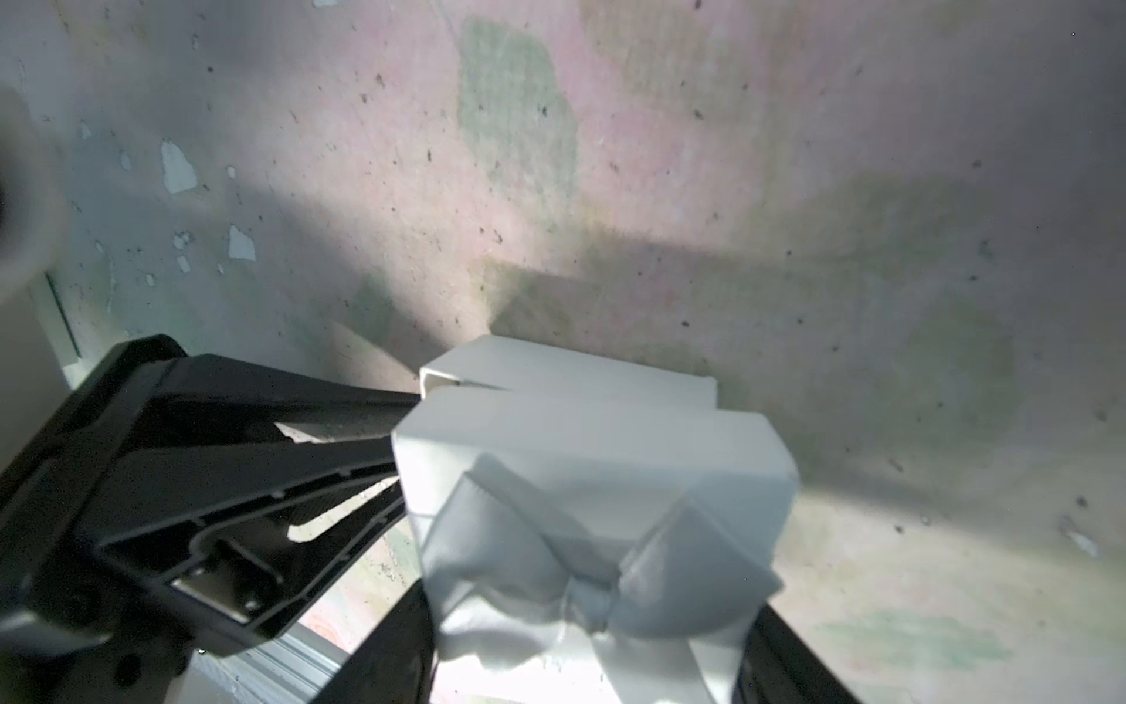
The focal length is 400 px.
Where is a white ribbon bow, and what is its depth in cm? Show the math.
Position in the image: (666, 590)
Endpoints: (425, 541), (752, 620)
Apparent span = √((752 − 425)² + (620 − 541)²) = 336 px
True span ≈ 5.9 cm
Depth = focal length × true span / apparent span = 400 × 5.9 / 336 = 7.0 cm
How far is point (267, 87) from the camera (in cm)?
12.6
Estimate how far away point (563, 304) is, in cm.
11.6
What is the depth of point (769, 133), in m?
0.09
